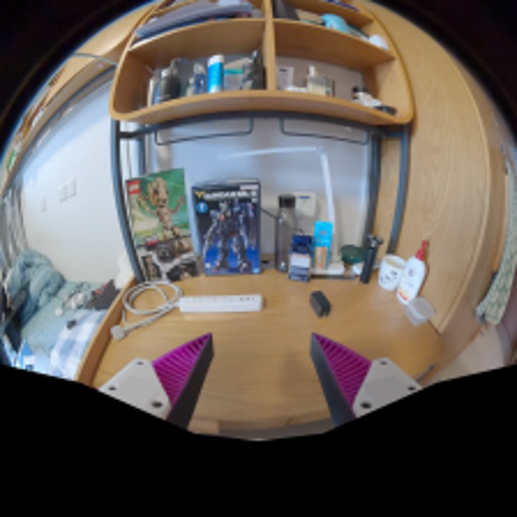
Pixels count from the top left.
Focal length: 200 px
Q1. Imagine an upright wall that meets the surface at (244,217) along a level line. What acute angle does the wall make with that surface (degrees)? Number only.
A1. 2

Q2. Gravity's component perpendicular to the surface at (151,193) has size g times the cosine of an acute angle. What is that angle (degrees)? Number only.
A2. 85

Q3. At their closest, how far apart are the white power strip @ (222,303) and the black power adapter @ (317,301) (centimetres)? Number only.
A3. 12.7

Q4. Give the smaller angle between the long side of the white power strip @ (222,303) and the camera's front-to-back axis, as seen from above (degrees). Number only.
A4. 89

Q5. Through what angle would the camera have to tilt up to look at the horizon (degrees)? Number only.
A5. 29

